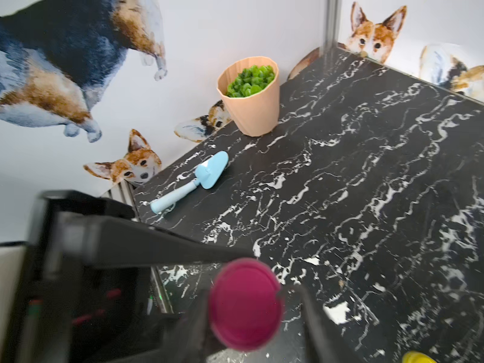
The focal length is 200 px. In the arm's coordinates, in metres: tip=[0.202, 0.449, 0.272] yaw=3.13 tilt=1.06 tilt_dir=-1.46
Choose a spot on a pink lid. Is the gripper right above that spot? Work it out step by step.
Pink lid: at (246, 310)
Spot straight below the gripper: (258, 299)
Error right in the picture ≈ -0.002 m
Error up in the picture ≈ -0.005 m
Picture right, in the arm's axes = (cos(yaw), sin(yaw)) = (cos(3.13), sin(3.13)) = (-1.000, 0.012)
Picture up, in the arm's axes = (-sin(yaw), cos(yaw)) = (-0.012, -1.000)
Move = error right × picture right + error up × picture up = -0.002 × (-1.000, 0.012) + (-0.005) × (-0.012, -1.000) = (0.002, 0.005) m
Goal = tip + move = (0.202, 0.449) + (0.002, 0.005) = (0.204, 0.454) m
Length of the move = √(0.002² + 0.005²) = 0.005 m
Lined up (within 0.02 m)? 0.005 < 0.02, so yes
